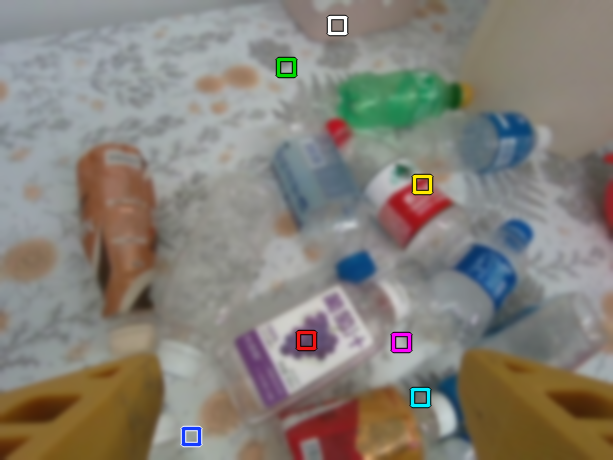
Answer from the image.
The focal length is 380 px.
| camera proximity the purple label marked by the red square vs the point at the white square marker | the purple label marked by the red square |
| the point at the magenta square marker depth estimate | 33.2 centimeters |
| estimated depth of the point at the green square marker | 47.2 centimeters |
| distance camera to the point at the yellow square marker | 33.2 centimeters |
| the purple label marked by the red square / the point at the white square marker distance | 40.6 centimeters |
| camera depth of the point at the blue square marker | 27.4 centimeters |
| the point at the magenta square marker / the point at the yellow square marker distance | 14.1 centimeters |
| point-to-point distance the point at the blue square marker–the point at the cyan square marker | 17.3 centimeters |
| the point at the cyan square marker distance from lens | 28.4 centimeters |
